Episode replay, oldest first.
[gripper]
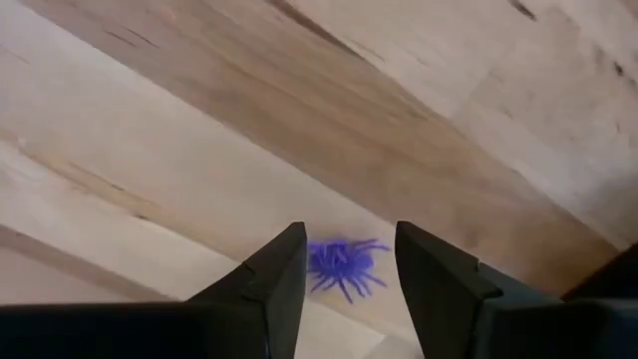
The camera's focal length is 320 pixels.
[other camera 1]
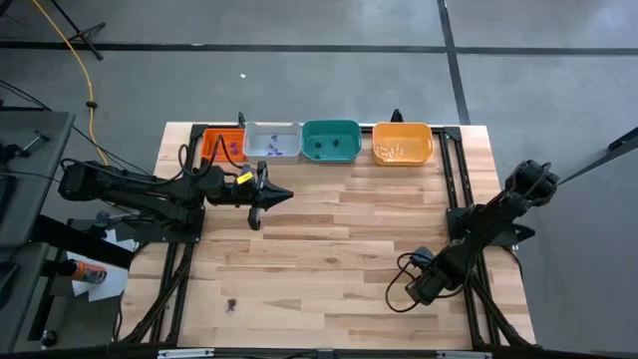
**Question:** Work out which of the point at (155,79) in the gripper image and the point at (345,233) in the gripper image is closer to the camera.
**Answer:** The point at (155,79) in the gripper image

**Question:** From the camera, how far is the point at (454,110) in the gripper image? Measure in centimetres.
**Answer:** 10.4 centimeters

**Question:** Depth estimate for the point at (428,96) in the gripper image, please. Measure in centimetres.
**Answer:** 10.2 centimeters

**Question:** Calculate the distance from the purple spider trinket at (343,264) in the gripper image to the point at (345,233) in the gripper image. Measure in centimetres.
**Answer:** 1.5 centimeters

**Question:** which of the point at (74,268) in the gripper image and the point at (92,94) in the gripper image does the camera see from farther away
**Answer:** The point at (74,268) in the gripper image

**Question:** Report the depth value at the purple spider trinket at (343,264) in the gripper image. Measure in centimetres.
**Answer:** 13.2 centimeters

